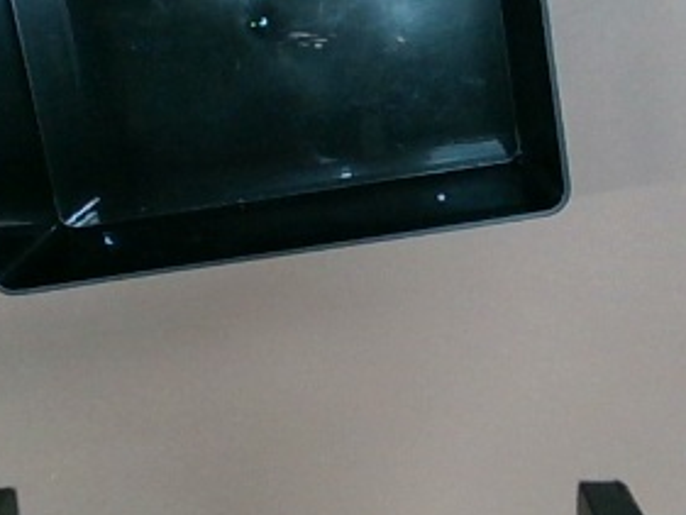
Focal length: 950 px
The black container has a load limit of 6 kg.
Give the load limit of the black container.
6 kg

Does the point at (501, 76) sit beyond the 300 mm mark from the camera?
Yep.

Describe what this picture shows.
A shiny black tray-like container with raised sides rests on a plain beige surface, with two dark gripper tips at the bottom edge.

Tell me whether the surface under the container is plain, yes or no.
Yes, it is plain.

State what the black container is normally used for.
Holding or carrying items

